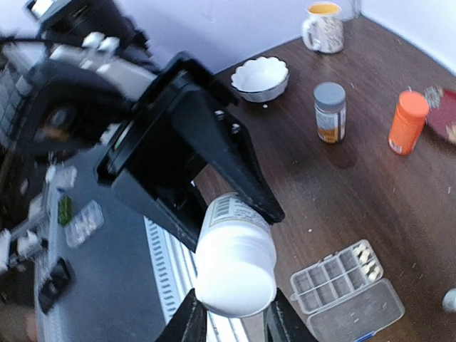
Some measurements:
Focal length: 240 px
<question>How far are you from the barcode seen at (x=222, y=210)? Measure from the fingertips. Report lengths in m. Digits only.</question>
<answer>0.039</answer>
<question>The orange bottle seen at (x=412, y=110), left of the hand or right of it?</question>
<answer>right</answer>
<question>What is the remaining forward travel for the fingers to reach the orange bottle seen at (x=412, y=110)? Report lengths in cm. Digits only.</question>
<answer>23.8</answer>
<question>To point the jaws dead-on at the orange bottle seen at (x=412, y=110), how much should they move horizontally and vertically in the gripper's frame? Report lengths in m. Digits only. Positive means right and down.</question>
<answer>[0.271, -0.054]</answer>
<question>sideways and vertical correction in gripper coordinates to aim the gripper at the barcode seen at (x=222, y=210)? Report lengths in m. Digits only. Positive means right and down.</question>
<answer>[-0.006, -0.029]</answer>
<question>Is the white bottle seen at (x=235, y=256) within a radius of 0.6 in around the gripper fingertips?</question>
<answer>No.</answer>
